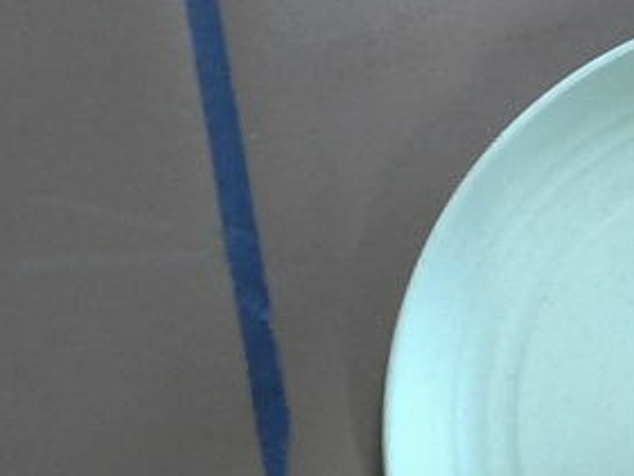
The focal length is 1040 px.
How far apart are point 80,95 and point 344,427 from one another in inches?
4.98

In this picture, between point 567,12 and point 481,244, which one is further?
point 567,12

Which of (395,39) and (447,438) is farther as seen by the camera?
(395,39)

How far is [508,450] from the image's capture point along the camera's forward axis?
0.294 m

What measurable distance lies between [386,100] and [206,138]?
0.181 ft

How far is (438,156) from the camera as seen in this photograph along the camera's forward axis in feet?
1.020

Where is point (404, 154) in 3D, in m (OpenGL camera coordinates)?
(0.026, 0.025, -0.311)

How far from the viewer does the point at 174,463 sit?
306 millimetres

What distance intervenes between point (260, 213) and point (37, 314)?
73 mm

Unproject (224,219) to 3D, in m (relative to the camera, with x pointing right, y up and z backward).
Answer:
(-0.027, 0.005, -0.311)

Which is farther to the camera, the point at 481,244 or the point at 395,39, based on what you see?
the point at 395,39

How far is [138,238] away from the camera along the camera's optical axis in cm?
31.2

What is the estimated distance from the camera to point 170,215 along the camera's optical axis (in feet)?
1.023

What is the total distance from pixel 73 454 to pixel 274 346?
0.067m

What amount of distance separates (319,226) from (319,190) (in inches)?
0.42

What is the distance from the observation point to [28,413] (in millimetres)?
308

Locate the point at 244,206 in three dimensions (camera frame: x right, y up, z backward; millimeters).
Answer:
(-21, 9, -311)

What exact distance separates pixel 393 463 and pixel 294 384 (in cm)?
4.4

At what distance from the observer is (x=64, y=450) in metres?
0.307

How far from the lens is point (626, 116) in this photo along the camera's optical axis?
0.294 metres

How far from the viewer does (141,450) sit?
0.306m
